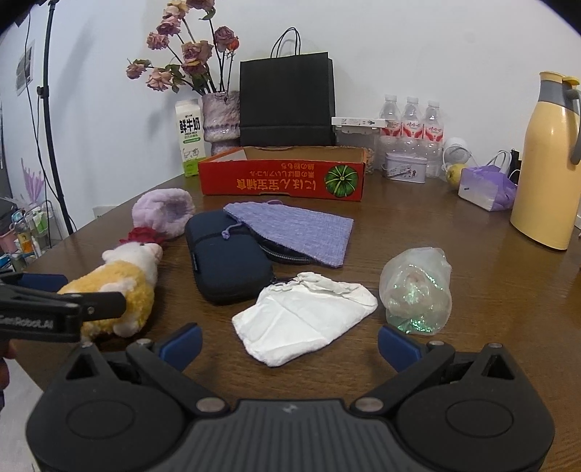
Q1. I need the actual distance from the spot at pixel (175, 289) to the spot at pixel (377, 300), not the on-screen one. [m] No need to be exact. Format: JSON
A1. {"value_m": 0.19}

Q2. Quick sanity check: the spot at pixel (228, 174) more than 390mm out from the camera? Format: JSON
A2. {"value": true}

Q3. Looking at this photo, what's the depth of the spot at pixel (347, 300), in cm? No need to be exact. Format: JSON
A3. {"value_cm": 22}

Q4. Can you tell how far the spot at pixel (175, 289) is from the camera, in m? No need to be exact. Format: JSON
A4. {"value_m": 0.26}

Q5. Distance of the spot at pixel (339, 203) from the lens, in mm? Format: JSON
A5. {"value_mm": 459}

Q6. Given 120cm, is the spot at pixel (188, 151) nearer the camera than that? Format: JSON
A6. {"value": true}

